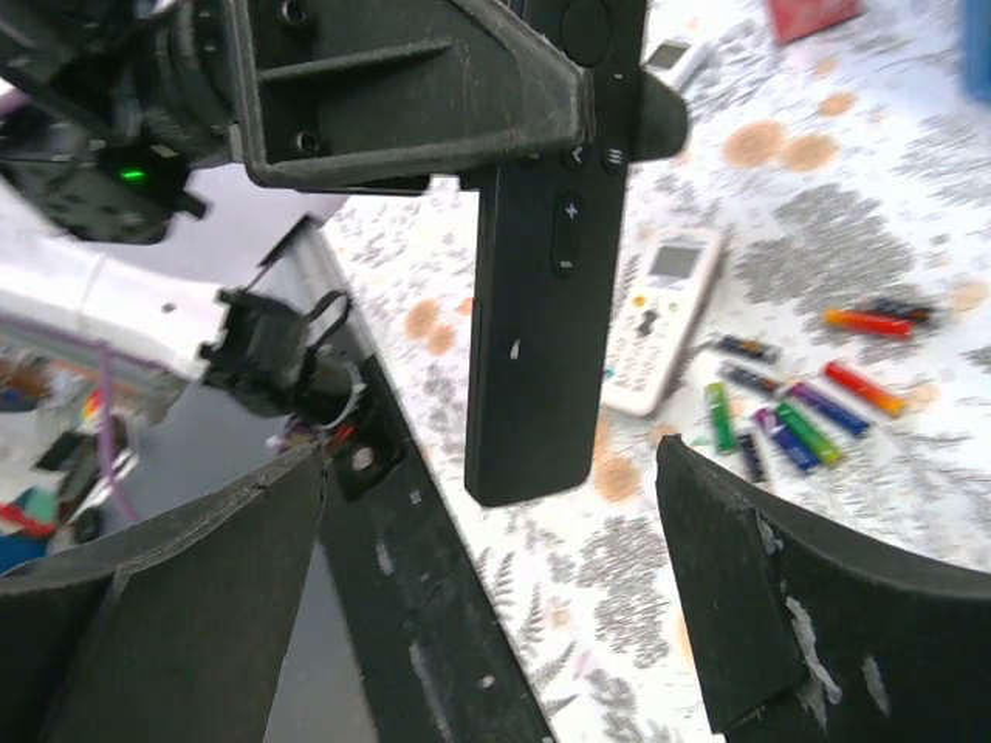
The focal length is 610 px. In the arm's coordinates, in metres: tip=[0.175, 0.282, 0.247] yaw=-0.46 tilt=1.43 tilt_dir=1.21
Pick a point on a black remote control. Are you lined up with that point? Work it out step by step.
Black remote control: at (550, 294)
Where the gripper would land if lowered straight down: (520, 473)
Error right in the picture ≈ 0.024 m
Error up in the picture ≈ 0.034 m
Picture right, in the arm's axes = (cos(yaw), sin(yaw)) = (cos(-0.46), sin(-0.46)) = (0.896, -0.444)
Picture up, in the arm's axes = (-sin(yaw), cos(yaw)) = (0.444, 0.896)
Move = error right * picture right + error up * picture up = 0.024 * (0.896, -0.444) + 0.034 * (0.444, 0.896) = (0.037, 0.020) m
Target = tip + move = (0.175, 0.282) + (0.037, 0.020) = (0.212, 0.302) m
Length of the move = sqrt(0.037^2 + 0.020^2) = 0.042 m
Lined up (within 0.02 m)? 0.042 >= 0.02, so no
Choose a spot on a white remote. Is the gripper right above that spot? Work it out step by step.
White remote: at (666, 318)
Where the gripper would land if lowered straight down: (520, 473)
Error right in the picture ≈ -0.007 m, after correcting for the viewing angle (in raw pixels, the point is right of the landing spot)
Error up in the picture ≈ 0.168 m
Picture right, in the arm's axes = (cos(yaw), sin(yaw)) = (cos(-0.46), sin(-0.46)) = (0.896, -0.444)
Picture up, in the arm's axes = (-sin(yaw), cos(yaw)) = (0.444, 0.896)
Move = error right * picture right + error up * picture up = -0.007 * (0.896, -0.444) + 0.168 * (0.444, 0.896) = (0.068, 0.154) m
Target = tip + move = (0.175, 0.282) + (0.068, 0.154) = (0.243, 0.436) m
Length of the move = sqrt(0.068^2 + 0.154^2) = 0.168 m
Lined up (within 0.02 m)? 0.168 >= 0.02, so no
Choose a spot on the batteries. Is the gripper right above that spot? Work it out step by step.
Batteries: at (812, 435)
Where the gripper would land if lowered straight down: (520, 473)
Error right in the picture ≈ 0.053 m
Error up in the picture ≈ 0.077 m
Picture right, in the arm's axes = (cos(yaw), sin(yaw)) = (cos(-0.46), sin(-0.46)) = (0.896, -0.444)
Picture up, in the arm's axes = (-sin(yaw), cos(yaw)) = (0.444, 0.896)
Move = error right * picture right + error up * picture up = 0.053 * (0.896, -0.444) + 0.077 * (0.444, 0.896) = (0.082, 0.045) m
Target = tip + move = (0.175, 0.282) + (0.082, 0.045) = (0.257, 0.327) m
Length of the move = sqrt(0.082^2 + 0.045^2) = 0.094 m
Lined up (within 0.02 m)? 0.094 >= 0.02, so no
